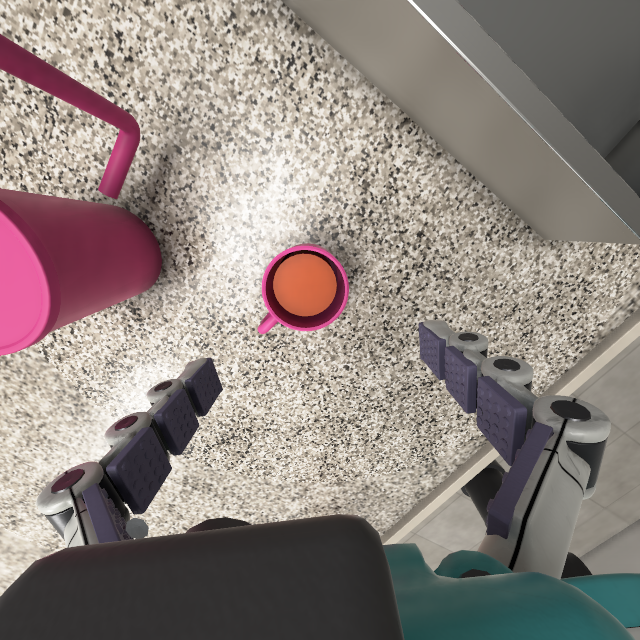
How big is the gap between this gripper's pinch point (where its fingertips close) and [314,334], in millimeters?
224

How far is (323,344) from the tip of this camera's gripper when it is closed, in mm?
230

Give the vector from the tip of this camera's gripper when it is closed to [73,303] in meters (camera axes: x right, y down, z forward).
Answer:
(-0.201, -0.035, 0.067)

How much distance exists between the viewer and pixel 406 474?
46.5 centimetres

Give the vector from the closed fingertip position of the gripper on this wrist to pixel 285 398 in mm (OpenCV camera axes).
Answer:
(-52, 102, 259)

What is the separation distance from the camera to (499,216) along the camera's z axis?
1.058ft

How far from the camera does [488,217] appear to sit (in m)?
0.32

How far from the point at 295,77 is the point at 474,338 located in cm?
32.2

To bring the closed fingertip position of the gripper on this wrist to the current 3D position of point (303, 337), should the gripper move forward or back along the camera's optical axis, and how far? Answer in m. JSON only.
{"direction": "forward", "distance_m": 0.225}

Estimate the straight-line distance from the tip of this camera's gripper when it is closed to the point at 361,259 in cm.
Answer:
22.1

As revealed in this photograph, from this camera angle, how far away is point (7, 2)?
251 millimetres

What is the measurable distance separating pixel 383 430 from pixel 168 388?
388 millimetres

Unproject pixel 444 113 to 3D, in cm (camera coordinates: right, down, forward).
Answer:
(11.7, -19.5, 24.5)

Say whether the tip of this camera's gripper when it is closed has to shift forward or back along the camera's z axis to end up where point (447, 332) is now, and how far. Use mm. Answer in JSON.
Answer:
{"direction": "back", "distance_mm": 26}

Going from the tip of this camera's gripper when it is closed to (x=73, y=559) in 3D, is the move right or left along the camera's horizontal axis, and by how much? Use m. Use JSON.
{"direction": "left", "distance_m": 0.018}

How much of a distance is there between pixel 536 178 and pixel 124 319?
504mm

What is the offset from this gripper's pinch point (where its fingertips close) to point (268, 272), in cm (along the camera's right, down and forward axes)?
(-4.9, -6.9, 11.3)

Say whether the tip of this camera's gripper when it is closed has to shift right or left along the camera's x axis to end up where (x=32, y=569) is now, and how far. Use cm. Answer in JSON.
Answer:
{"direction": "left", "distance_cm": 2.2}

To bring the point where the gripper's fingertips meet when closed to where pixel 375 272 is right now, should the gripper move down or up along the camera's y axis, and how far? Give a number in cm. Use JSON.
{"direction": "up", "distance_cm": 8.4}

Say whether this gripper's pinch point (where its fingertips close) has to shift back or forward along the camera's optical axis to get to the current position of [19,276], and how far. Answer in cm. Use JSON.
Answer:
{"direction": "forward", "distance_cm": 3.4}
